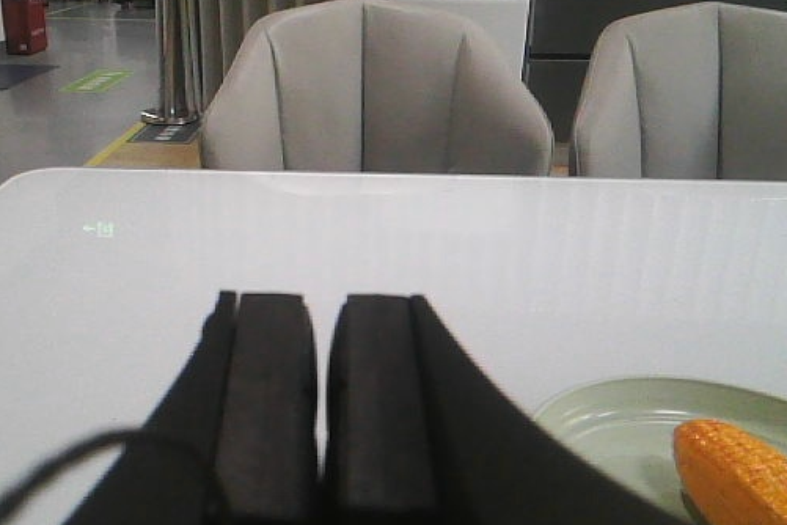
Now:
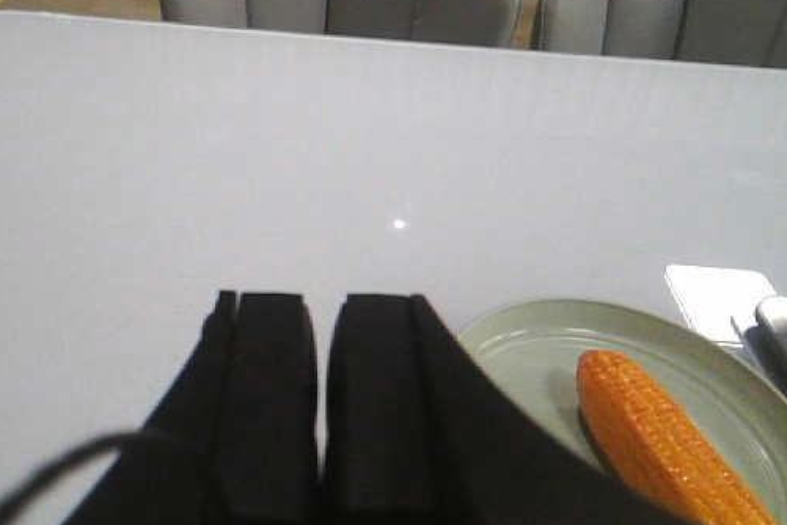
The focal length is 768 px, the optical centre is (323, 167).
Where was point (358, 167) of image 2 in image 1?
[406, 280]
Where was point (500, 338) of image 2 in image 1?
[581, 421]
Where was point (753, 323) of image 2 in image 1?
out of view
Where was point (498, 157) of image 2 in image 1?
[552, 266]
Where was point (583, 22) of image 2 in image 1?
[619, 155]
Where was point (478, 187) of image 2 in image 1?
[534, 293]
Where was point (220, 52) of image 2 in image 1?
[260, 192]
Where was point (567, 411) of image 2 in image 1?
[670, 495]
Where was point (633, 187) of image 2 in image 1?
[701, 287]
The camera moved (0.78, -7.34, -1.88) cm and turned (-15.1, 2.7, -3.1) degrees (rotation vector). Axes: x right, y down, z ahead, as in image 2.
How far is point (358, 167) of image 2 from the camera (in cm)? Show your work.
In image 1: (406, 280)
Lens distortion: small
Corrected for the turn = (406, 280) rotated by (15.1, -2.7, 3.1) degrees = (368, 80)
Parallax in y = 80 - 167 = -87 px
Pixels from centre = 80 - 167 = -87 px
Depth = (focal length × move down - pixels from centre × move ahead) / parallax = (768 × (-7.34) - (-87) × (-1.88)) / (-87) = (-5637.12 - 163.56) / (-87) = -5800.68 / (-87) = 66.7 cm
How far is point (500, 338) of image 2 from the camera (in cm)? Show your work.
In image 1: (581, 421)
Lens distortion: small
Corrected for the turn = (581, 421) rotated by (15.1, -2.7, 3.1) degrees = (521, 220)
Parallax in y = 220 - 338 = -118 px
Pixels from centre = 220 - 167 = 53 px
Depth = (focal length × move down - pixels from centre × move ahead) / parallax = (768 × (-7.34) - 53 × (-1.88)) / (-118) = (-5637.12 - (-99.64)) / (-118) = -5537.48 / (-118) = 46.9 cm
